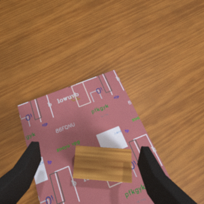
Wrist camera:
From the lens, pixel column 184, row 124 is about 8.6 inches away.
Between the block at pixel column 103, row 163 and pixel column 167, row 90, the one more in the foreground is the block at pixel column 103, row 163.
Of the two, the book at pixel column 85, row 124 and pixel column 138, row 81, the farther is pixel column 138, row 81.
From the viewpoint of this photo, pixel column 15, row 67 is 9.5 inches away.
